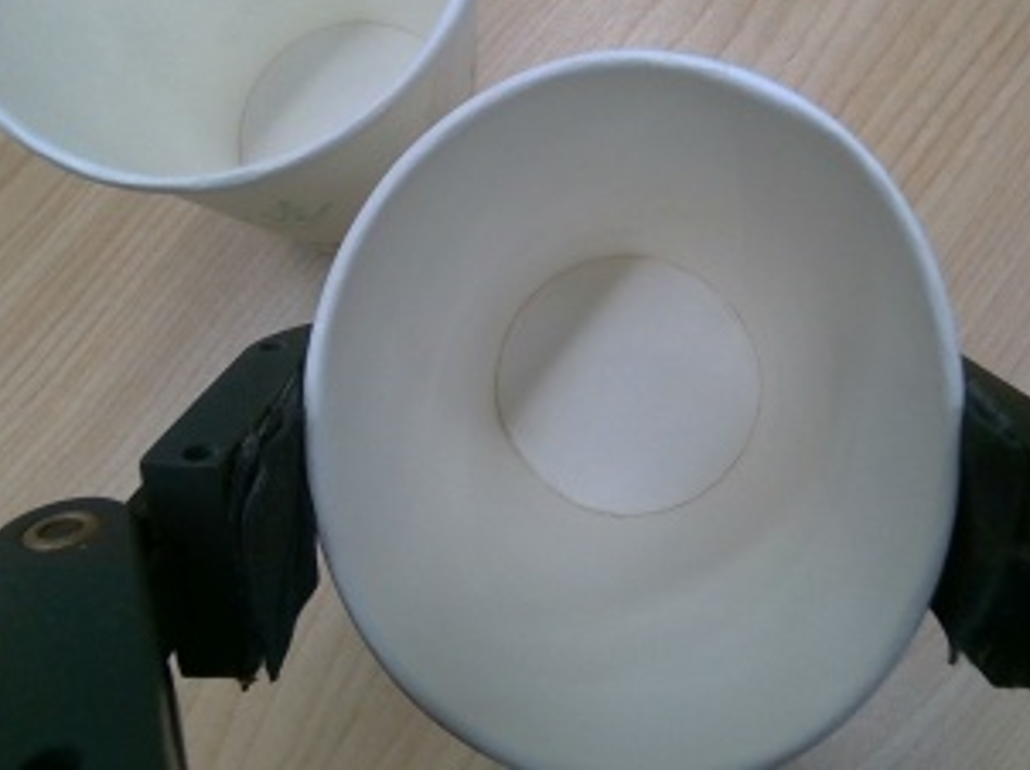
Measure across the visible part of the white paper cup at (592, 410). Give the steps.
Physical size ≈ 7.1 cm
Opposite edges: (308, 410), (960, 410)
Size in the image = 960 - 308 = 652 px
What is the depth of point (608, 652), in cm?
9.2
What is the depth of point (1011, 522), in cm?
7.1
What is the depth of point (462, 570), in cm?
9.7
